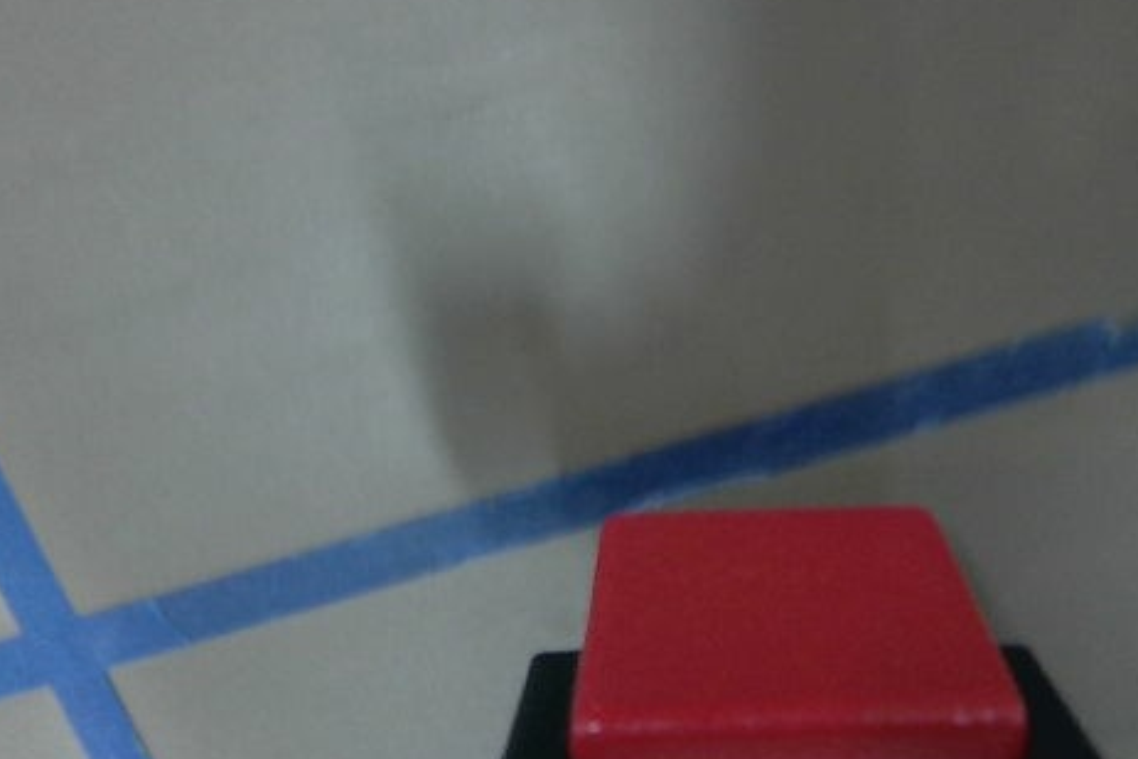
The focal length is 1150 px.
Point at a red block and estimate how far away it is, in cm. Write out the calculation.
Position in the image: (800, 716)
Edges: (576, 697), (1018, 697)
Apparent size = 1018 - 576 = 442 px
True size ≈ 4.7 cm
Depth = focal length × true size / apparent size = 1150 × 4.7 / 442 = 12.2 cm
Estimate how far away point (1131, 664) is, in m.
0.184
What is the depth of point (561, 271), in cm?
15.7
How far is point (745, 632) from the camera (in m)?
0.132
